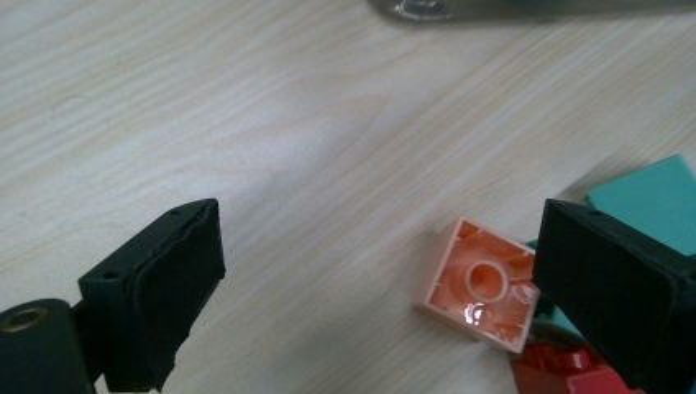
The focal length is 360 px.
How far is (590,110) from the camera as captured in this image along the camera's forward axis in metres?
0.16

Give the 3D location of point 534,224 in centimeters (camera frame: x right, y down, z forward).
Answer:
(7.4, 1.1, 14.1)

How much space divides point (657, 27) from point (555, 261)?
166 mm

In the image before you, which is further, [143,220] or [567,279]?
[143,220]

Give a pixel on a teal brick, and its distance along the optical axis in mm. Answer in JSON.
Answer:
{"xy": [649, 197], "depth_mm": 121}

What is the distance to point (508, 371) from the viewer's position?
12.5 cm

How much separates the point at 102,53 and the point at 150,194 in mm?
72

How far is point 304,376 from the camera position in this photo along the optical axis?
0.12m

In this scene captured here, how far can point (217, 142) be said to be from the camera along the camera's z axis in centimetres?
14.6

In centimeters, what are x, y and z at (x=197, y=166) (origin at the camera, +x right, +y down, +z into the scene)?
(-6.0, -1.2, 14.2)

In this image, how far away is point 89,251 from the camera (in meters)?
0.13

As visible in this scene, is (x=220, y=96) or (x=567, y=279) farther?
(x=220, y=96)

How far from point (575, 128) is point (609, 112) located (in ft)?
0.06

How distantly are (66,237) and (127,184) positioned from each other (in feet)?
0.09

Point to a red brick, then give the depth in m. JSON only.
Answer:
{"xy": [567, 370], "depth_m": 0.102}

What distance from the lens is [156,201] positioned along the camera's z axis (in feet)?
0.45

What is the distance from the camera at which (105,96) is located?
0.491 ft

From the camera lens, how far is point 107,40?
0.16 metres

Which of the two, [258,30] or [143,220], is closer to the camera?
[143,220]

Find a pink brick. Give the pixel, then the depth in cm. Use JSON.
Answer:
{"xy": [480, 284], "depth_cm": 11.2}
